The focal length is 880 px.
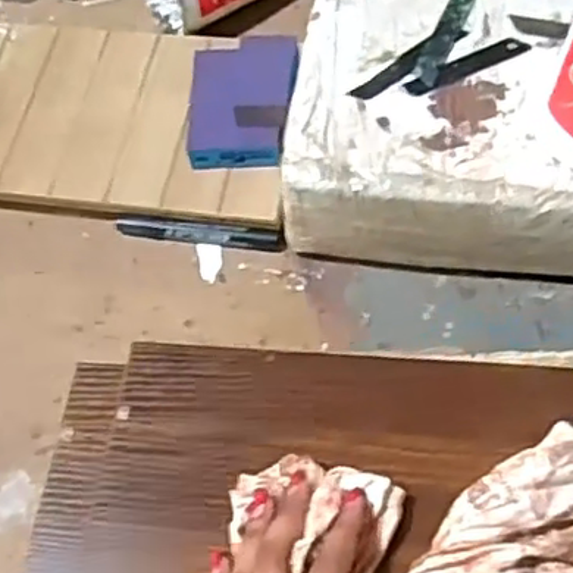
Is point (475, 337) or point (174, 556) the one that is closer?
point (174, 556)

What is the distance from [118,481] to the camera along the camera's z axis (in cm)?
54.0

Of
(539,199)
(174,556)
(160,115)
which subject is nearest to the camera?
(174,556)

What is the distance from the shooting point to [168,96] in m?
0.738

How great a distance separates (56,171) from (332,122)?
24.0cm

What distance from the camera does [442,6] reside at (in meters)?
0.668

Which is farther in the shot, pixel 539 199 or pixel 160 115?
pixel 160 115

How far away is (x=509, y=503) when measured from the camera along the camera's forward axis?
0.486 m

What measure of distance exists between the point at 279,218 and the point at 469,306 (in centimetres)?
15.8

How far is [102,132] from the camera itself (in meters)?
0.730

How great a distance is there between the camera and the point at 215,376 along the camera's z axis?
570mm

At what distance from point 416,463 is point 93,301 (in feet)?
0.960

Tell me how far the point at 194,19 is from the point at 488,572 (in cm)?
52.5

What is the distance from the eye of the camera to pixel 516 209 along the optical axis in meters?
0.589

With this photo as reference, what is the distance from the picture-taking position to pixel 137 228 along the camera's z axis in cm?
70.4

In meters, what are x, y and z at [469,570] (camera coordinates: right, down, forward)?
(0.097, 0.150, 0.470)

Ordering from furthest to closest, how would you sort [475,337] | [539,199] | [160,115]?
[160,115]
[475,337]
[539,199]

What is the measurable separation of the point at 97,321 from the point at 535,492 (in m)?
0.349

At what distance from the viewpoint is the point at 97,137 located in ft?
2.386

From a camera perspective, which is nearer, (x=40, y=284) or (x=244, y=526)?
(x=244, y=526)

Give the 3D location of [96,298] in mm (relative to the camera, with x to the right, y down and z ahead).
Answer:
(-149, 10, 687)

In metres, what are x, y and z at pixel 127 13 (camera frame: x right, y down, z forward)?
(-0.156, -0.267, 0.848)

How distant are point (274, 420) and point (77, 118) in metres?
0.337
